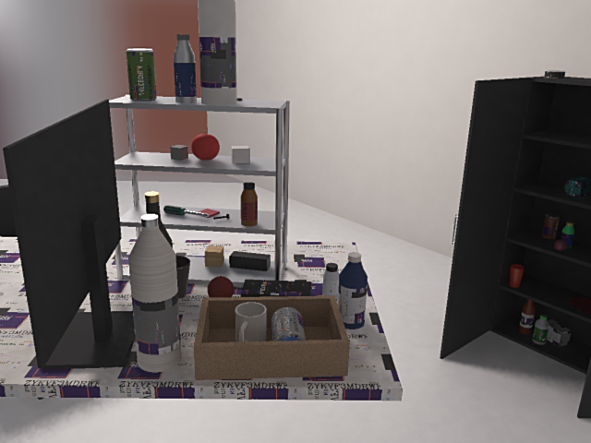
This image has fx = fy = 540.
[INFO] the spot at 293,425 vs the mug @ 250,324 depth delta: 1.07 metres
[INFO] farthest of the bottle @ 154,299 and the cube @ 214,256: the cube
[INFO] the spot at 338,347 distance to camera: 1.04 metres
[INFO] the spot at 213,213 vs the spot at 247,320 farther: the spot at 213,213
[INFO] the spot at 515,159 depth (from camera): 2.60 metres
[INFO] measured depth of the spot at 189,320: 1.26 metres
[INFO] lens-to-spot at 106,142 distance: 1.26 metres
